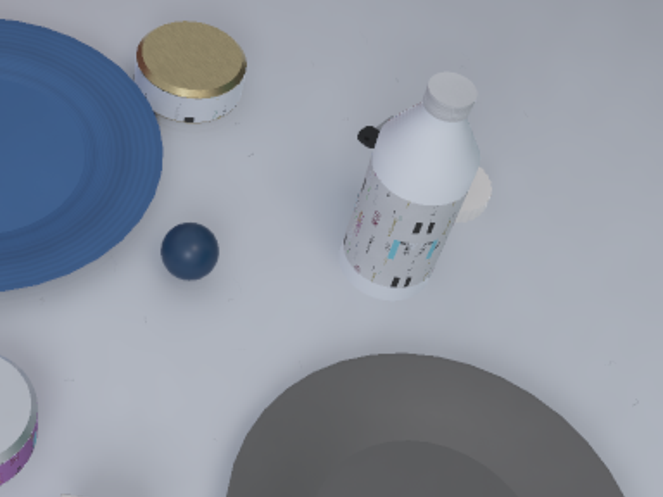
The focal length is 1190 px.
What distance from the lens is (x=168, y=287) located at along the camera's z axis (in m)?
0.81

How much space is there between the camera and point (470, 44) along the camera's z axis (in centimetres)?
103.0

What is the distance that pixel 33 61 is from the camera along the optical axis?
901 mm

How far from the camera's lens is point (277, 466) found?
2.370 feet

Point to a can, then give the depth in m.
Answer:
[190,71], 0.892 m

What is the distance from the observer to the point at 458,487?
753mm

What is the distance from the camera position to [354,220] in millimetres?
813
